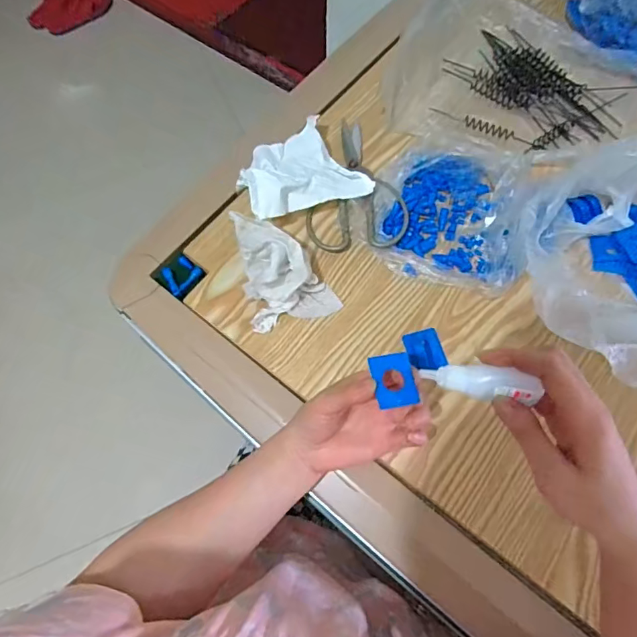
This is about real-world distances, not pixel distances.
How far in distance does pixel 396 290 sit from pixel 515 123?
0.896 feet

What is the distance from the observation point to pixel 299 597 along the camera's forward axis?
40.2 cm

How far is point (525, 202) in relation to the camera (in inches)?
18.77

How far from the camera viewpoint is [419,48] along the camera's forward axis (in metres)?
0.633

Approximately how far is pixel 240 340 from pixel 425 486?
8.82 inches

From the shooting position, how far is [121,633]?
0.284 meters

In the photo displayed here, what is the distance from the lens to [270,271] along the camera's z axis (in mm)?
454

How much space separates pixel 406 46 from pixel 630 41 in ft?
0.873

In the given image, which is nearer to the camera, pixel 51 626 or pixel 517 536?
pixel 51 626

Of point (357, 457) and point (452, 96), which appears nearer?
point (357, 457)

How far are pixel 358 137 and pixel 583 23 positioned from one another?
33.4 centimetres

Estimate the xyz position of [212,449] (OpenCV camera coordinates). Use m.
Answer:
(-0.147, 0.182, 0.669)

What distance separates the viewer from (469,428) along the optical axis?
0.452 meters

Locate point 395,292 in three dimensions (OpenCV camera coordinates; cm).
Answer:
(8.1, -2.7, 50.3)

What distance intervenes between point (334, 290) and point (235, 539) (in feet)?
0.836

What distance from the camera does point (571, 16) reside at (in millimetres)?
638

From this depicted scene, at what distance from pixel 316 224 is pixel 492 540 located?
0.355m

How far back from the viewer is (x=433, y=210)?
535 millimetres

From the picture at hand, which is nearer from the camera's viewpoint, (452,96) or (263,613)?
(263,613)

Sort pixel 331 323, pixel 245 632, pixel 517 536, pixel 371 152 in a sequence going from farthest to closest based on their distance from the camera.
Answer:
pixel 371 152 → pixel 331 323 → pixel 517 536 → pixel 245 632

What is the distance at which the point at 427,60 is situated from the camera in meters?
0.626

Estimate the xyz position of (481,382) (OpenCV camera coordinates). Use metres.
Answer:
(0.106, 0.042, 0.314)

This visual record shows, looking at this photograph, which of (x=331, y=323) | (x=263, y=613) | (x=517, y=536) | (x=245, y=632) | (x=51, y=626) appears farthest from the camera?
(x=331, y=323)
